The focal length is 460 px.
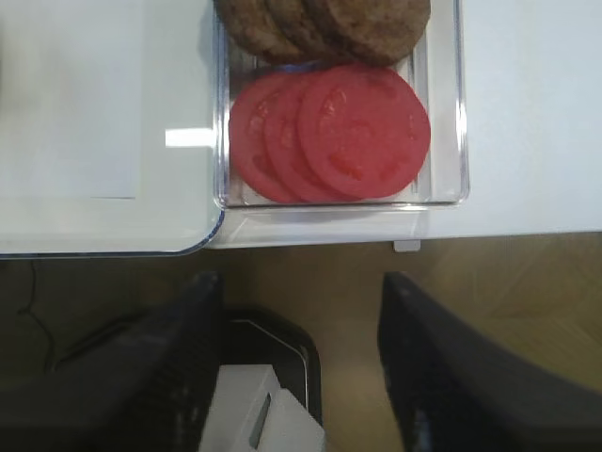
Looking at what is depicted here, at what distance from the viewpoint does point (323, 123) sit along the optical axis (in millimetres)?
258

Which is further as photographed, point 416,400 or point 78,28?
point 78,28

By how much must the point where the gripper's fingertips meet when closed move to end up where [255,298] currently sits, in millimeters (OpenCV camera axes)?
(-111, 168, 940)

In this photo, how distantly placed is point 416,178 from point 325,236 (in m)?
0.066

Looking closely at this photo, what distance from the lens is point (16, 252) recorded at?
267 millimetres

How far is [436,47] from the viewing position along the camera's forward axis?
11.28 inches

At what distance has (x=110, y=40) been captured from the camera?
29.7 centimetres

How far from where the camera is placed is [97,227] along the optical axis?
0.929 feet

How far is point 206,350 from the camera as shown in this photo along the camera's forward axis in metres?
0.103

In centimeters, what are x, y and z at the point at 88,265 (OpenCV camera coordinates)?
(-49.2, 12.2, 105.9)

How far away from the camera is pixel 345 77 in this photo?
265 mm

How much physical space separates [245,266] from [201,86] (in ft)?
2.628

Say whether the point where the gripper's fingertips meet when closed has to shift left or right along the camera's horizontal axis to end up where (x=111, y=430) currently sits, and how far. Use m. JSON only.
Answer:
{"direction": "left", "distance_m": 0.022}

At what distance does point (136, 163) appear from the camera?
0.951ft

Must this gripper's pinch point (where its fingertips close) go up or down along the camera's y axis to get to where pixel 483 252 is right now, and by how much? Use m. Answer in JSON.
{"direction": "down", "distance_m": 0.063}

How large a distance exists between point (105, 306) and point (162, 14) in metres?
0.904

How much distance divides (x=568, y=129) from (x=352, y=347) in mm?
847

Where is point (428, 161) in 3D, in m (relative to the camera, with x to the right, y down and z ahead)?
(0.077, -0.031, 0.284)

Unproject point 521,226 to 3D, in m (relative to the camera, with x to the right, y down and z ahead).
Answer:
(0.134, 0.009, 0.284)

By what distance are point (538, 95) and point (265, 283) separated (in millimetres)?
840

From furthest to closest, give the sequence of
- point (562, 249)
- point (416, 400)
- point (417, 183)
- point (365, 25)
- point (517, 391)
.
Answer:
point (562, 249)
point (417, 183)
point (365, 25)
point (416, 400)
point (517, 391)

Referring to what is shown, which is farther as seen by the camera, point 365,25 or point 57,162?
point 57,162

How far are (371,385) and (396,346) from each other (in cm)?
102.0

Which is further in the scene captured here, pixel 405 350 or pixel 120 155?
pixel 120 155

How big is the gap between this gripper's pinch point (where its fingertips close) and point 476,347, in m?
0.050

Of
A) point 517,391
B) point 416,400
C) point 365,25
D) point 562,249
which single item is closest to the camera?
point 517,391

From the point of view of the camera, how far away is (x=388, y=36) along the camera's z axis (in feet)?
0.851
